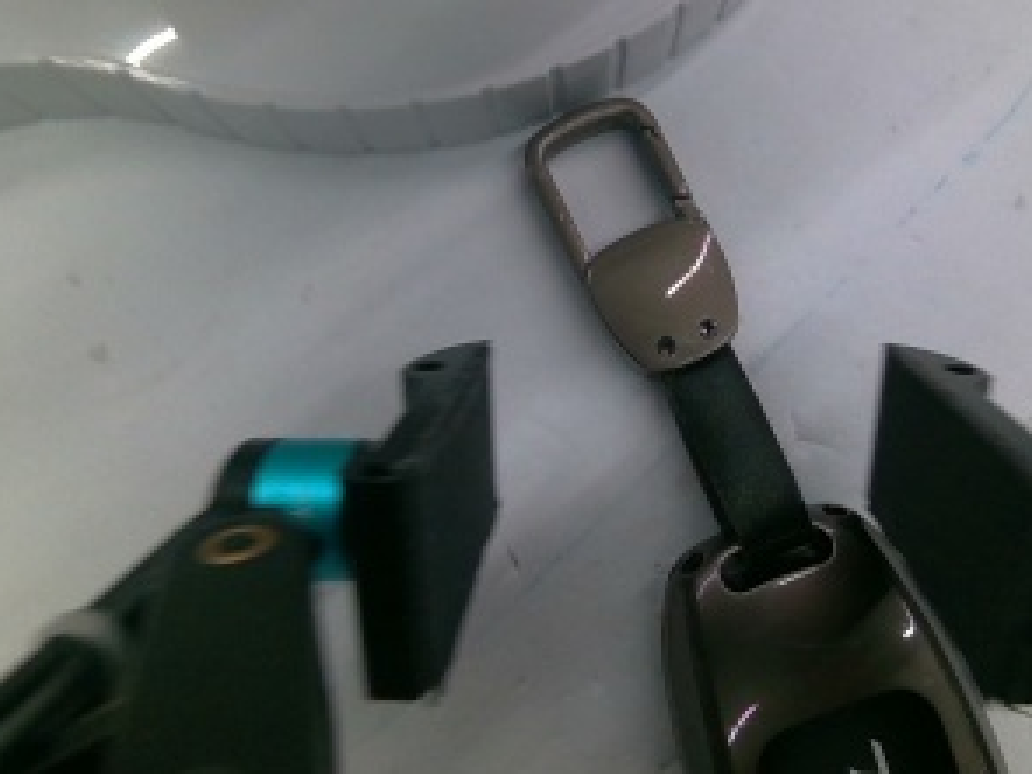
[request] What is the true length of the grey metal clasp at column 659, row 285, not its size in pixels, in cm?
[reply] That's around 4.2cm.
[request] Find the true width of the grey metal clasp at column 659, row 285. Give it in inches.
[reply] It's about 0.8in across.
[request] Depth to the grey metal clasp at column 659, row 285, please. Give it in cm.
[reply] The camera is 11.1cm from the grey metal clasp at column 659, row 285.
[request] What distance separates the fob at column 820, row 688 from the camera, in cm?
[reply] Maybe 9.8cm.
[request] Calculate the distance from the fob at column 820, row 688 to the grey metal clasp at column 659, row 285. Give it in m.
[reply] Roughly 0.059m.
